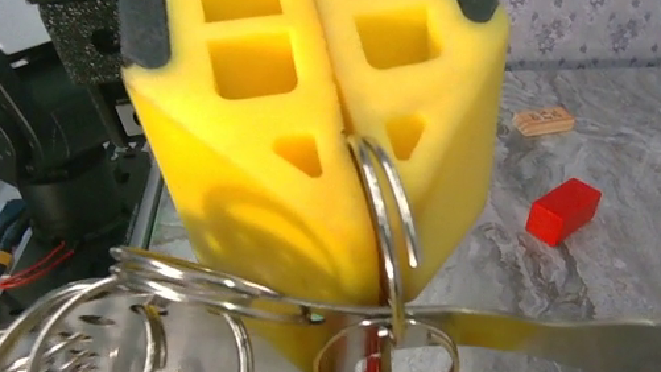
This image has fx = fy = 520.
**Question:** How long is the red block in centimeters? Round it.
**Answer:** 7 cm

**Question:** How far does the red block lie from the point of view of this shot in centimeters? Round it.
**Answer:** 41 cm

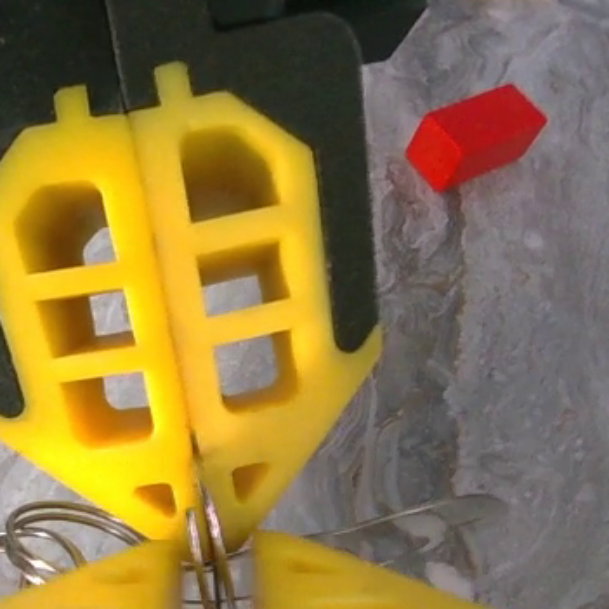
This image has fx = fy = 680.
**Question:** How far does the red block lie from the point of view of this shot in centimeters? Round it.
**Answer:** 33 cm

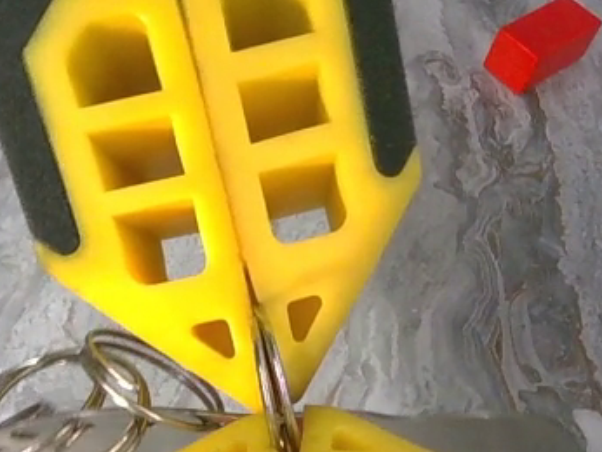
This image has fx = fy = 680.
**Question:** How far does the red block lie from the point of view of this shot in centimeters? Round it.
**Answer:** 38 cm

